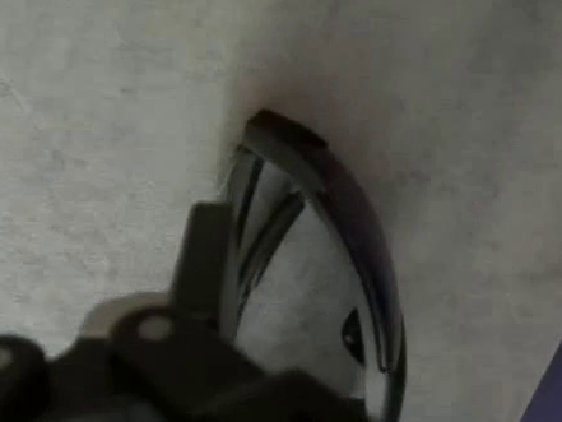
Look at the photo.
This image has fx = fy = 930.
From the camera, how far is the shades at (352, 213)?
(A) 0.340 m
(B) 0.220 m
B
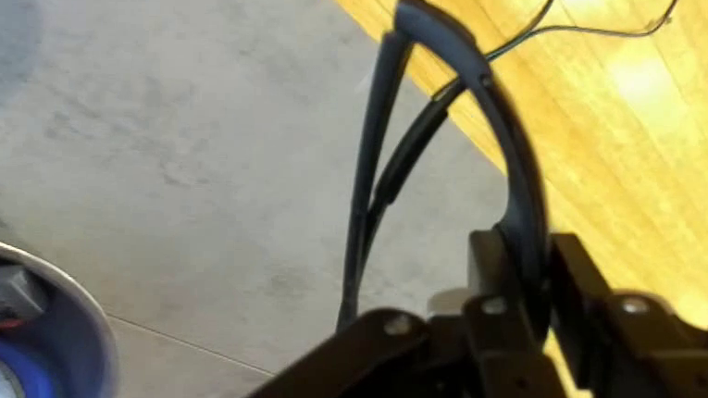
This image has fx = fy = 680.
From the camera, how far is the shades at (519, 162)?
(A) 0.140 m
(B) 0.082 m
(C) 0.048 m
A
